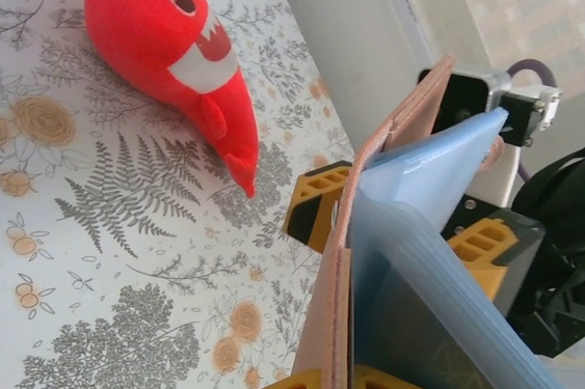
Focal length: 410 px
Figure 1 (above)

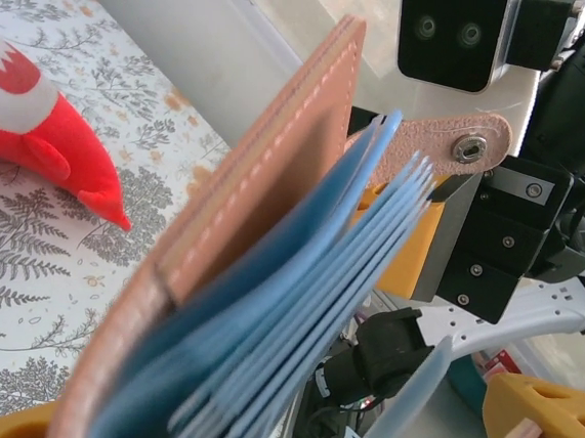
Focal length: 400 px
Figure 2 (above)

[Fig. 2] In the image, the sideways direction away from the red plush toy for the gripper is right.
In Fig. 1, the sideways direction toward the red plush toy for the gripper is left.
